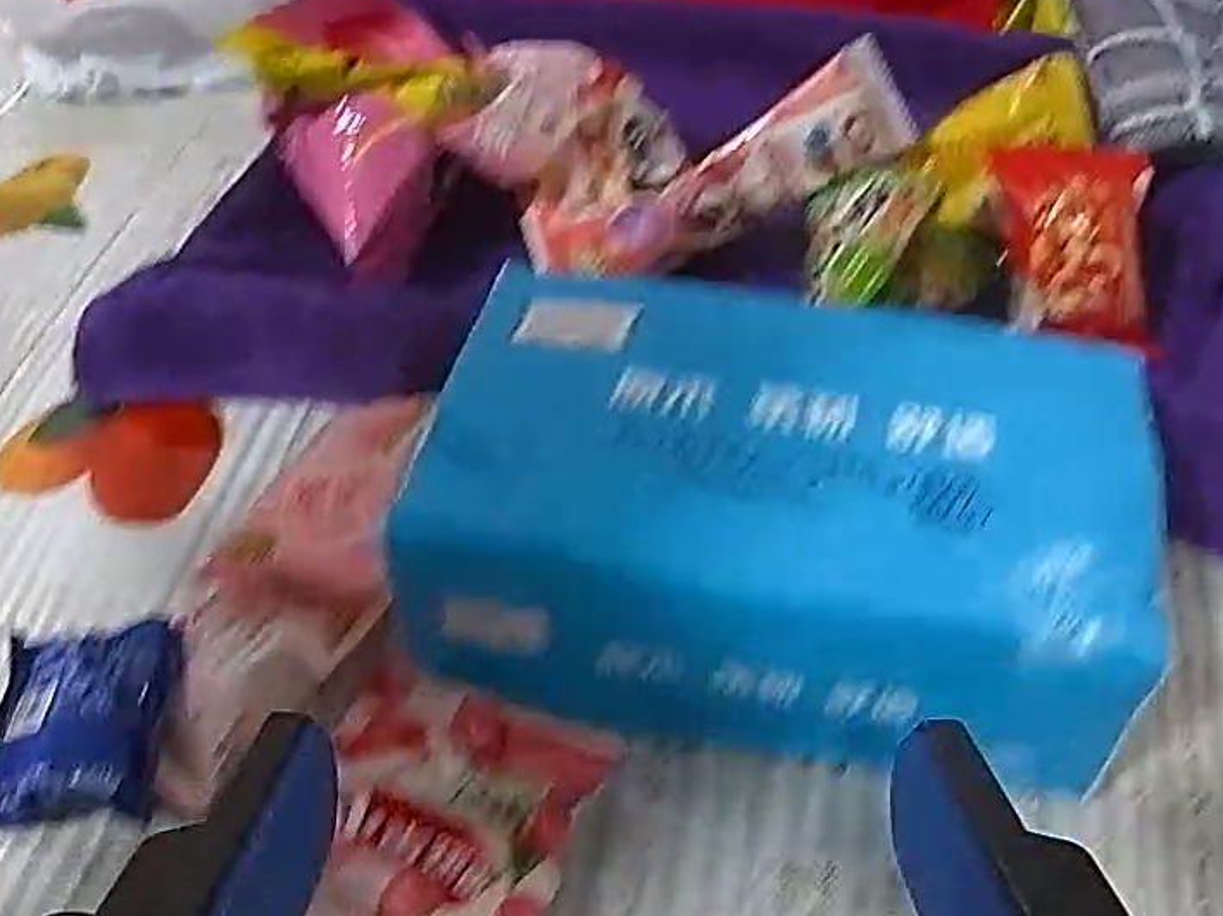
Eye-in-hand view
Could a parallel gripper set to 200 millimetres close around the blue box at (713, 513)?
Yes
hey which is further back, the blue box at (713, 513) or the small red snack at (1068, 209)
The small red snack
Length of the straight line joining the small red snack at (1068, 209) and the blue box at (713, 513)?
173 millimetres
